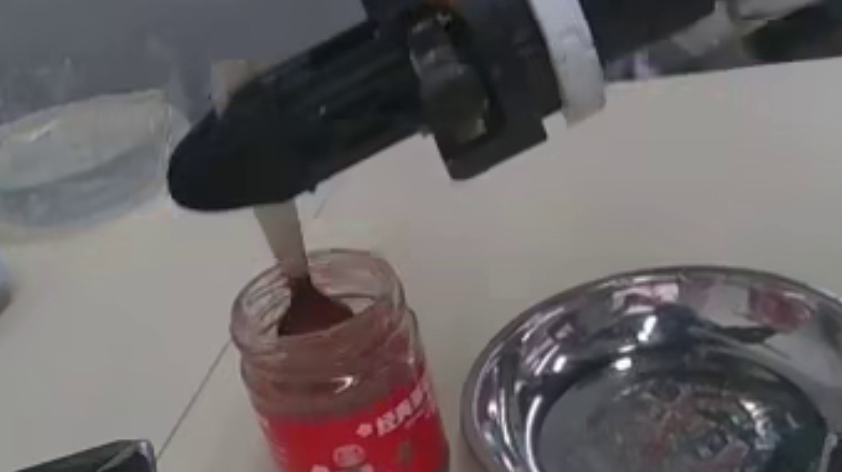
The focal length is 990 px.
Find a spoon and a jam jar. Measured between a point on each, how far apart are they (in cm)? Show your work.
Spoon: at (286, 262), depth ≈ 29.7 cm
Jam jar: at (346, 406), depth ≈ 29.0 cm
Gap across the image ≈ 4.7 cm
Depth gap = 29.7 − 29.0 = 0.7 cm
Straight-line distance = √(gap across the image² + depth gap²) = √(4.7² + 0.7²) = 4.8 cm
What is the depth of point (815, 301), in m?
0.330
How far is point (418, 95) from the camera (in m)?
0.234
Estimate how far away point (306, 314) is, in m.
0.293
